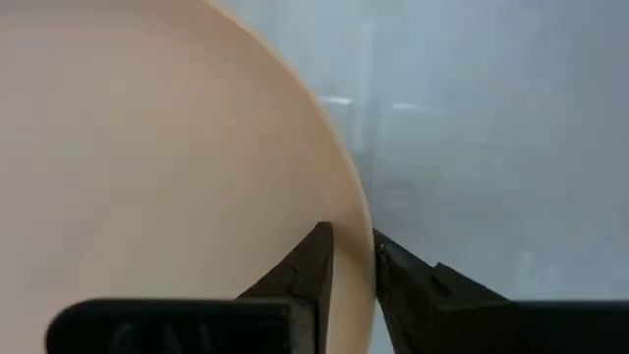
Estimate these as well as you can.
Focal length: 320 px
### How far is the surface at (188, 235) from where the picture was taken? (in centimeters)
11.6

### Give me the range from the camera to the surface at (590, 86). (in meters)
0.119

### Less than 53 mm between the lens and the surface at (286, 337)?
Yes.

